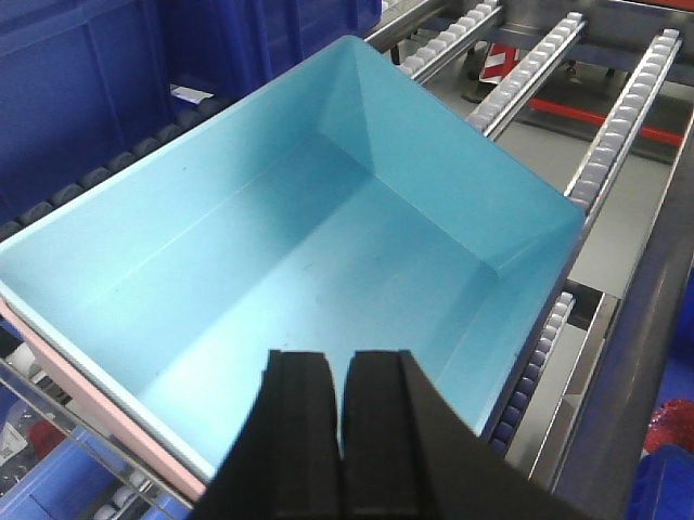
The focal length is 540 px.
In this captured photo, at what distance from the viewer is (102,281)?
0.354 m

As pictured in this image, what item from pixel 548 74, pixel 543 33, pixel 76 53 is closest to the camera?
pixel 76 53

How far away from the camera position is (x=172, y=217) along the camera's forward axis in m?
0.378

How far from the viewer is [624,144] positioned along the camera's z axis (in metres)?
0.696

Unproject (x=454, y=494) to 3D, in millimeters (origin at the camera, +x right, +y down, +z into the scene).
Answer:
(14, 32, 68)

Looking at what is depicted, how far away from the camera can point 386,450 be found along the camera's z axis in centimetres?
8.4

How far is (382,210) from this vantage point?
18.77 inches

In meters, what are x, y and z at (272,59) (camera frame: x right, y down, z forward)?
(-0.088, -0.218, 0.638)

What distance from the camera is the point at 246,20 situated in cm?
57.4

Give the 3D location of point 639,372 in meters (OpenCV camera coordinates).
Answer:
(0.211, 0.094, 0.390)

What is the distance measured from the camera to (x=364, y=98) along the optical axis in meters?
0.459

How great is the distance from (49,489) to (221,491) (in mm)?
888

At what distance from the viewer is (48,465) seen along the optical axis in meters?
0.776

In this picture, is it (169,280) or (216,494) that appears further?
(169,280)

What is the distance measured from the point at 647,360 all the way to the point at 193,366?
1.071ft

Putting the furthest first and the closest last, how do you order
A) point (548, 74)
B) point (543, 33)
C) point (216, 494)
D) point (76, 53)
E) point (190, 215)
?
1. point (543, 33)
2. point (548, 74)
3. point (76, 53)
4. point (190, 215)
5. point (216, 494)

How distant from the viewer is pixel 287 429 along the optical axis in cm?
8.6

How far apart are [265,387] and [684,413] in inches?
37.55

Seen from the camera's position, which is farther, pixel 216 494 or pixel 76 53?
pixel 76 53

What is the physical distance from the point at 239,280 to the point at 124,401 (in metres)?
0.159

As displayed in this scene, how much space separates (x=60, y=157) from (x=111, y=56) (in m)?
0.112

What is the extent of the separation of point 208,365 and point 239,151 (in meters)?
0.156

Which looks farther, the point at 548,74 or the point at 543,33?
the point at 543,33
